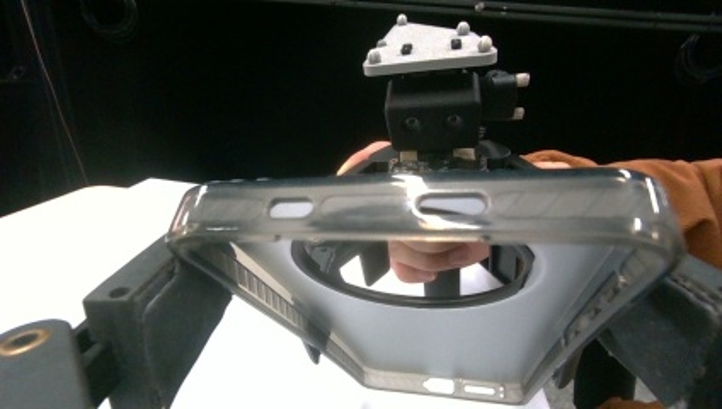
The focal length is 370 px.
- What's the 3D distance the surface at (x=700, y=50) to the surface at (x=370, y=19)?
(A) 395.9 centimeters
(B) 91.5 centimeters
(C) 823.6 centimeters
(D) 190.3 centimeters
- (B) 91.5 centimeters
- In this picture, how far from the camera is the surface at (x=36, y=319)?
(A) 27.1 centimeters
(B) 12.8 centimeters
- (A) 27.1 centimeters
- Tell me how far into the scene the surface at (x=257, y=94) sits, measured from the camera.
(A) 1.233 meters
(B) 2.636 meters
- (A) 1.233 meters
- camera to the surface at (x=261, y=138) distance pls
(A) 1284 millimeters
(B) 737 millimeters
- (A) 1284 millimeters
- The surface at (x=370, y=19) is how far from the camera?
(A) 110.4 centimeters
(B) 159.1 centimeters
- (A) 110.4 centimeters
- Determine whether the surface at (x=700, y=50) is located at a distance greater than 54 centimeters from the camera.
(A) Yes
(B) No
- (A) Yes
